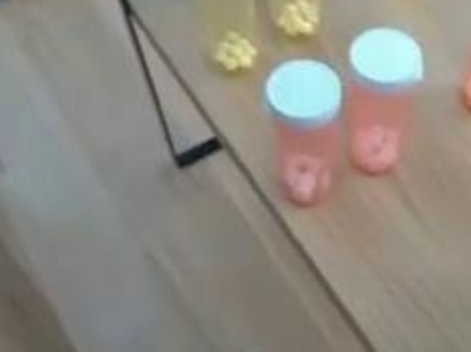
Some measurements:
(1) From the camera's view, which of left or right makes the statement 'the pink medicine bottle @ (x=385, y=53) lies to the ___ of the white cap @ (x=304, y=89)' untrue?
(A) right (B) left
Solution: (B)
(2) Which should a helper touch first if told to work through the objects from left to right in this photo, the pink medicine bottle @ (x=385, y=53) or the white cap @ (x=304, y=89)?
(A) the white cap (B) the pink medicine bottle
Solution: (A)
